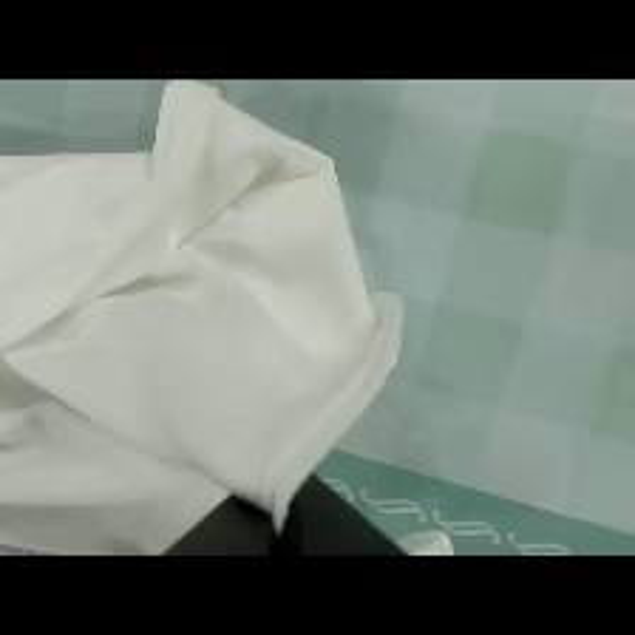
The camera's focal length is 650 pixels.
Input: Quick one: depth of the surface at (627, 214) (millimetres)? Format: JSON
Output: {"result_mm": 275}
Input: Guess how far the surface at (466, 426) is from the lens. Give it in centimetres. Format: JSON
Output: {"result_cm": 30}
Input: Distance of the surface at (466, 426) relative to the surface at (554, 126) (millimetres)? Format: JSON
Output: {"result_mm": 135}
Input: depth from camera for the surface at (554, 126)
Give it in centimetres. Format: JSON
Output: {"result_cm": 28}
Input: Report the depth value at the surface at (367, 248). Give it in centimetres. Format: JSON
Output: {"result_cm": 30}
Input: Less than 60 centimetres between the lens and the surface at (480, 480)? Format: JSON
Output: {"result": true}
